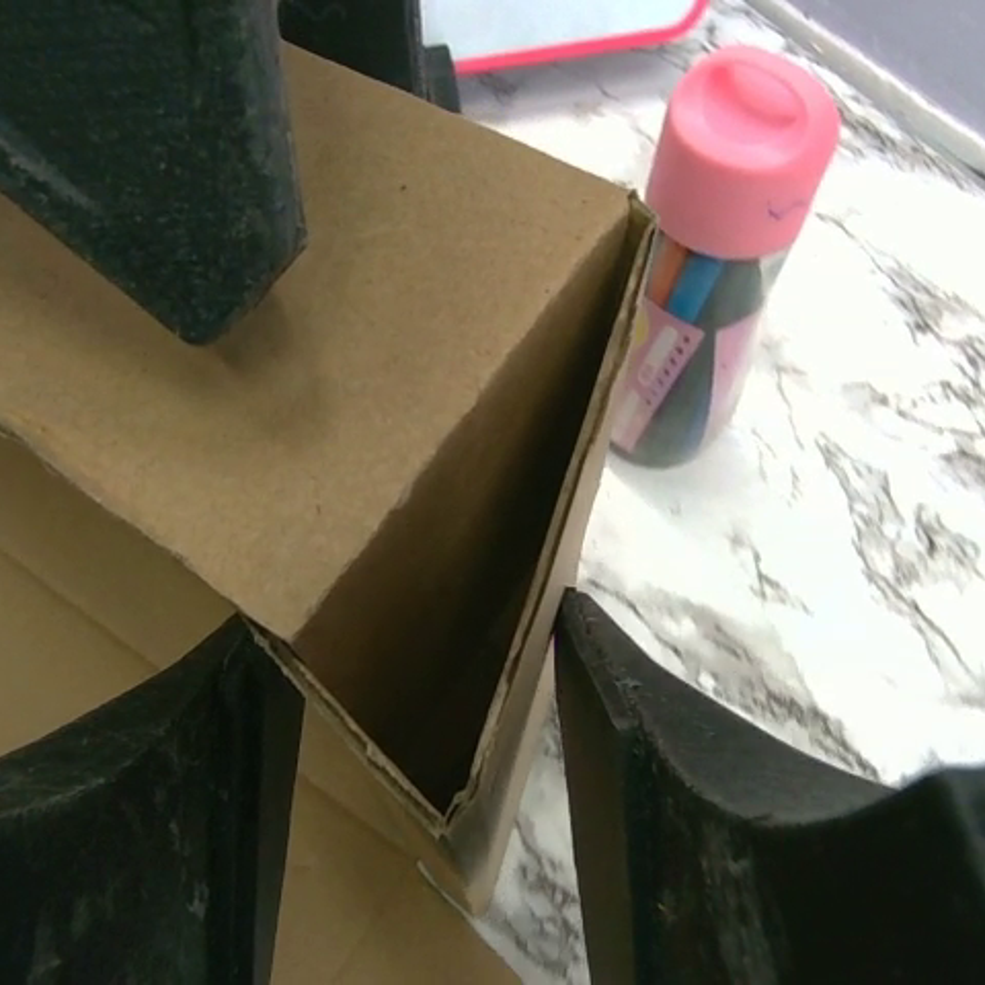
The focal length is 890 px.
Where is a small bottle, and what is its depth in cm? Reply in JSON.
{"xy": [754, 124], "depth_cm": 20.8}
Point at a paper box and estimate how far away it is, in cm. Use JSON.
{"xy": [325, 473], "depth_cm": 8.1}
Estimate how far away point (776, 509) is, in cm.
29.9
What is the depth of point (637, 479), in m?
0.304
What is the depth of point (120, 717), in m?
0.091
